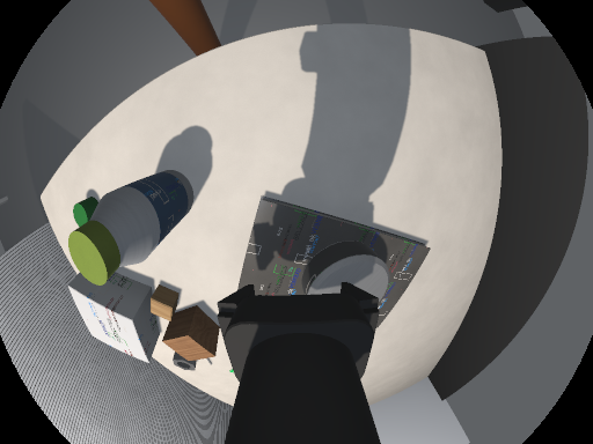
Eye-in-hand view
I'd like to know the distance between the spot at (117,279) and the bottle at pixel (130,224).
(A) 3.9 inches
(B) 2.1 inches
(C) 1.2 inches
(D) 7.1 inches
(D) 7.1 inches
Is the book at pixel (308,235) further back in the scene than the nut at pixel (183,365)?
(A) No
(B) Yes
(A) No
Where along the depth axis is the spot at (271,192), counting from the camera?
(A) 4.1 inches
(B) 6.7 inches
(B) 6.7 inches
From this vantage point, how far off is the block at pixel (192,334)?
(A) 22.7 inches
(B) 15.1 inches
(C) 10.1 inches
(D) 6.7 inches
(D) 6.7 inches
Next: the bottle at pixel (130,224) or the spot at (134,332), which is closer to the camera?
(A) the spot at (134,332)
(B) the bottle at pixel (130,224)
(B) the bottle at pixel (130,224)
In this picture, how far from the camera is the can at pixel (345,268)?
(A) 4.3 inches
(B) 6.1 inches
(B) 6.1 inches
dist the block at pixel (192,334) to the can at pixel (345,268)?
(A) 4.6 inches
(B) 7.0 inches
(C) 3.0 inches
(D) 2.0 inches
(B) 7.0 inches
